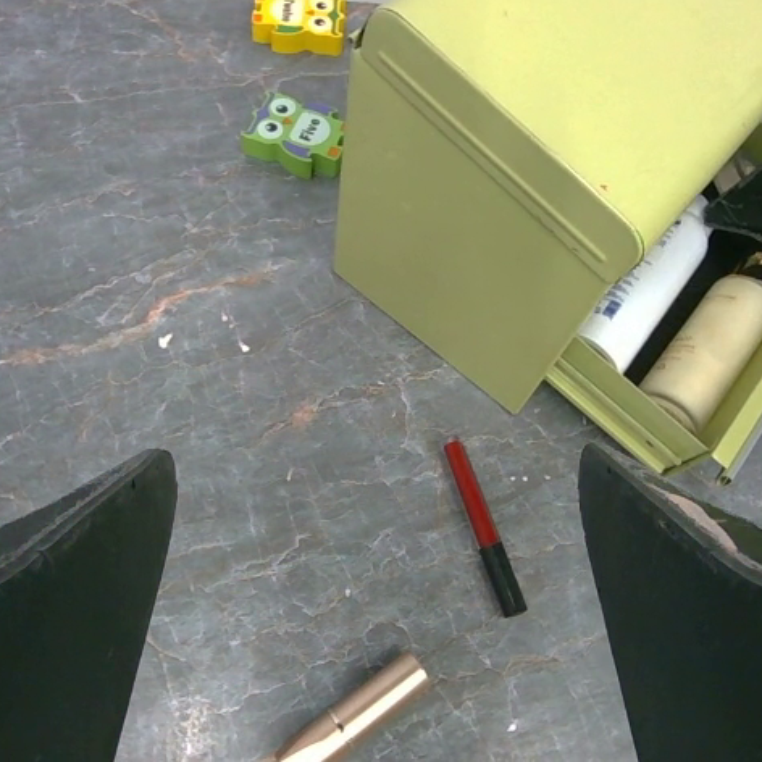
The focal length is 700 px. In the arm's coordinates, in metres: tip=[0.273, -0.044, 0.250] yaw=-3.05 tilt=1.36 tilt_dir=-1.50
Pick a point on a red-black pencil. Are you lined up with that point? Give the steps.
Red-black pencil: at (485, 528)
Where the gripper would land if lowered vertically: (334, 626)
Gap right in the image ≈ 0.081 m
Gap up in the image ≈ 0.051 m
Image right, in the arm's axes = (cos(yaw), sin(yaw)) = (cos(-3.05), sin(-3.05)) = (-0.996, -0.091)
Image up, in the arm's axes = (-sin(yaw), cos(yaw)) = (0.091, -0.996)
Move = gap right × image right + gap up × image up = 0.081 × (-0.996, -0.091) + 0.051 × (0.091, -0.996) = (-0.076, -0.058) m
New position = tip + move = (0.273, -0.044) + (-0.076, -0.058) = (0.197, -0.102) m
Length of the move = √((-0.076)² + (-0.058)²) = 0.096 m
Lined up (within 0.02 m)? 0.096 ≥ 0.02, so no
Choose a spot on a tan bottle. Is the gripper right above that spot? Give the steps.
Tan bottle: at (707, 354)
Where the gripper would land if lowered vertically: (334, 626)
Gap right in the image ≈ 0.208 m
Gap up in the image ≈ 0.142 m
Image right, in the arm's axes = (cos(yaw), sin(yaw)) = (cos(-3.05), sin(-3.05)) = (-0.996, -0.091)
Image up, in the arm's axes = (-sin(yaw), cos(yaw)) = (0.091, -0.996)
Move = gap right × image right + gap up × image up = 0.208 × (-0.996, -0.091) + 0.142 × (0.091, -0.996) = (-0.194, -0.160) m
New position = tip + move = (0.273, -0.044) + (-0.194, -0.160) = (0.079, -0.204) m
Length of the move = √((-0.194)² + (-0.160)²) = 0.251 m
Lined up (within 0.02 m)? 0.251 ≥ 0.02, so no
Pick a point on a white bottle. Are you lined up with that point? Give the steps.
White bottle: at (632, 309)
Where the gripper would land if lowered vertically: (334, 626)
Gap right in the image ≈ 0.162 m
Gap up in the image ≈ 0.163 m
Image right, in the arm's axes = (cos(yaw), sin(yaw)) = (cos(-3.05), sin(-3.05)) = (-0.996, -0.091)
Image up, in the arm's axes = (-sin(yaw), cos(yaw)) = (0.091, -0.996)
Move = gap right × image right + gap up × image up = 0.162 × (-0.996, -0.091) + 0.163 × (0.091, -0.996) = (-0.147, -0.177) m
New position = tip + move = (0.273, -0.044) + (-0.147, -0.177) = (0.126, -0.221) m
Length of the move = √((-0.147)² + (-0.177)²) = 0.230 m
Lined up (within 0.02 m)? 0.230 ≥ 0.02, so no
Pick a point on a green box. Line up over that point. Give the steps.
Green box: at (551, 120)
Where the gripper would land if lowered vertically: (334, 626)
Gap right in the image ≈ 0.074 m
Gap up in the image ≈ 0.163 m
Image right, in the arm's axes = (cos(yaw), sin(yaw)) = (cos(-3.05), sin(-3.05)) = (-0.996, -0.091)
Image up, in the arm's axes = (-sin(yaw), cos(yaw)) = (0.091, -0.996)
Move = gap right × image right + gap up × image up = 0.074 × (-0.996, -0.091) + 0.163 × (0.091, -0.996) = (-0.059, -0.169) m
New position = tip + move = (0.273, -0.044) + (-0.059, -0.169) = (0.214, -0.213) m
Length of the move = √((-0.059)² + (-0.169)²) = 0.179 m
Lined up to begin with (within 0.02 m)? 0.179 ≥ 0.02, so no
